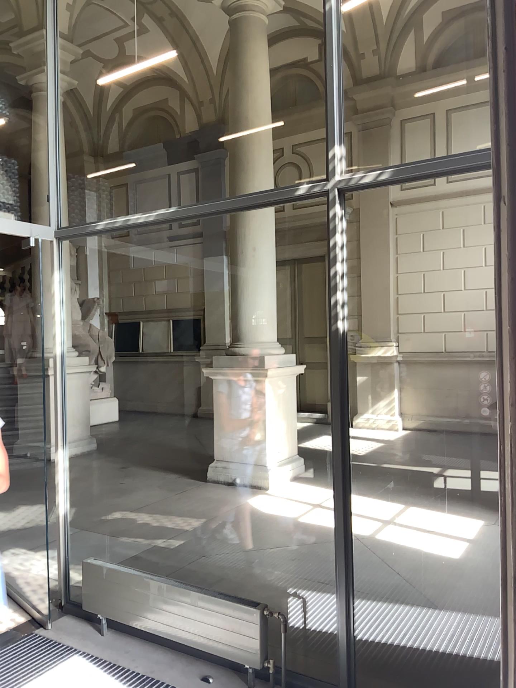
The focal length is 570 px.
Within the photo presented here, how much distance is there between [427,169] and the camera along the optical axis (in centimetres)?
236

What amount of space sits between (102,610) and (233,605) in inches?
37.5

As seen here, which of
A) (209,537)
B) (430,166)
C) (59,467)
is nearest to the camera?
(430,166)

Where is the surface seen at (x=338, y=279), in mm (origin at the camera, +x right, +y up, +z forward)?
(355, 247, 2492)

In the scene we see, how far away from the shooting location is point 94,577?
128 inches

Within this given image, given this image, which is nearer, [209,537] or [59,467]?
[59,467]

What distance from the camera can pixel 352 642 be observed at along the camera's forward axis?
267 centimetres

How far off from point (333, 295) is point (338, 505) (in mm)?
939

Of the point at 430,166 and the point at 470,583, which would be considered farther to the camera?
the point at 470,583

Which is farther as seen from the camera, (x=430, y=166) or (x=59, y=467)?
(x=59, y=467)

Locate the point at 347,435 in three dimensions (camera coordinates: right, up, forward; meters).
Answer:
(0.40, -0.44, 2.54)

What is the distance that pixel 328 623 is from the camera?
10.8ft

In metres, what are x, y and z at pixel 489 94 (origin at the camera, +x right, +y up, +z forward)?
(0.65, 0.68, 1.60)

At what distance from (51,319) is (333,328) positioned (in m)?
1.96

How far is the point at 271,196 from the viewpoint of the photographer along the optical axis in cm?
274

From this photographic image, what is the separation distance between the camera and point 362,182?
2.53 meters

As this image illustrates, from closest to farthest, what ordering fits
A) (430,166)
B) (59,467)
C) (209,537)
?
(430,166) → (59,467) → (209,537)

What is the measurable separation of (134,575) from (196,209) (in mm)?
1969

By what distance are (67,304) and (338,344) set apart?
1.95 meters

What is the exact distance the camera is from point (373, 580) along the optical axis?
375cm

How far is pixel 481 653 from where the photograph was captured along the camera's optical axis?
2.95 metres

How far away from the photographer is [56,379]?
3.55 m

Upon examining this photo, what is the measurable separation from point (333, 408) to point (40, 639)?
2158 millimetres
